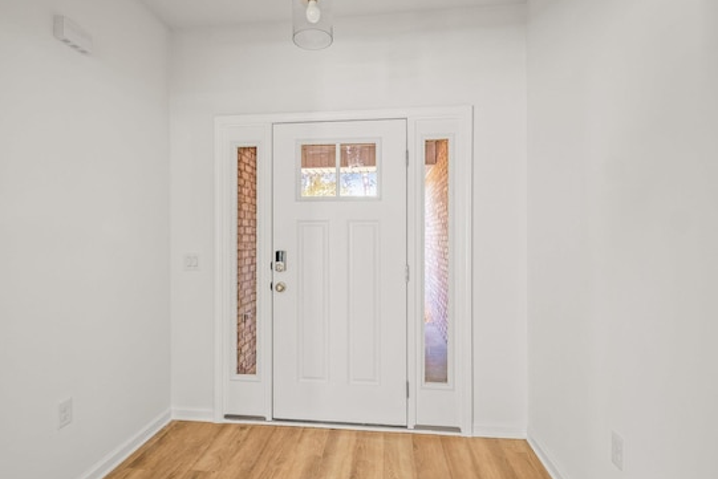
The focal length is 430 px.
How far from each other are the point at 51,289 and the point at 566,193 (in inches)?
96.1

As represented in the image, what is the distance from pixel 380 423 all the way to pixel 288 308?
95 cm

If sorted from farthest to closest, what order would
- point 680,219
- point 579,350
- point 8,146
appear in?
point 579,350 → point 8,146 → point 680,219

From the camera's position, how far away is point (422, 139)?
277 centimetres

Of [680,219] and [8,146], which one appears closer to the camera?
[680,219]

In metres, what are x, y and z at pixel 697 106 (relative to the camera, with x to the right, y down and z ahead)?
(0.95, -0.37, 1.27)

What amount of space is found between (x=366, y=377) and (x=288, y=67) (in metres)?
2.12

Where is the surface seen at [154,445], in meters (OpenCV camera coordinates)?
(-1.23, 1.24, 2.49)

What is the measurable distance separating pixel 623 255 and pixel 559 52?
1.17 m

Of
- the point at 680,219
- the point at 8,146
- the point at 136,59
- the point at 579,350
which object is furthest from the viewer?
the point at 136,59

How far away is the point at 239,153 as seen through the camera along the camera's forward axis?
290 centimetres

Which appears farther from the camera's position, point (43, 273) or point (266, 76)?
point (266, 76)

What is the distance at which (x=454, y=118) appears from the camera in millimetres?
2745

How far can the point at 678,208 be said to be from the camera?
134cm

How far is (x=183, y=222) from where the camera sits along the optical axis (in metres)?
2.89

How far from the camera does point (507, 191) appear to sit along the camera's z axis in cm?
272

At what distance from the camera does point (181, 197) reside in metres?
2.89

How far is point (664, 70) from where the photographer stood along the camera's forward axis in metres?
1.42

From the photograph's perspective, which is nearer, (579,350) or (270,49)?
(579,350)

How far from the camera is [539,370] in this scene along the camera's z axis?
8.20ft

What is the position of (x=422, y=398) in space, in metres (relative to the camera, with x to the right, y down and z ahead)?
(0.40, 1.02, 2.76)

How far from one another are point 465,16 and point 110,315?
2761 mm

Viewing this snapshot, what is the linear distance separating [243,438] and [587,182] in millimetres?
2355
